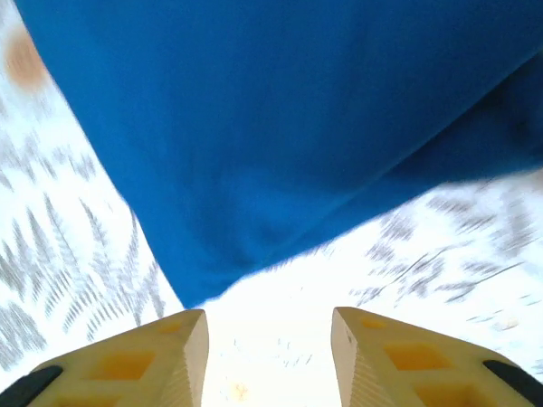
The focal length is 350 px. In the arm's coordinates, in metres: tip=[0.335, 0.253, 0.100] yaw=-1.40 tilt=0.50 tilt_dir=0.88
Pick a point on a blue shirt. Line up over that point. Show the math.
Blue shirt: at (272, 108)
Spot straight below the gripper: (327, 249)
Error right in the image ≈ -0.026 m
Error up in the image ≈ 0.071 m
Image right, in the arm's axes = (cos(yaw), sin(yaw)) = (cos(-1.40), sin(-1.40)) = (0.170, -0.985)
Image up, in the arm's axes = (-sin(yaw), cos(yaw)) = (0.985, 0.170)
Move = error right * image right + error up * image up = -0.026 * (0.170, -0.985) + 0.071 * (0.985, 0.170) = (0.066, 0.038) m
New position = tip + move = (0.335, 0.253) + (0.066, 0.038) = (0.401, 0.291) m
Length of the move = sqrt(0.066^2 + 0.038^2) = 0.076 m
Already lined up (within 0.02 m)? 0.076 >= 0.02, so no
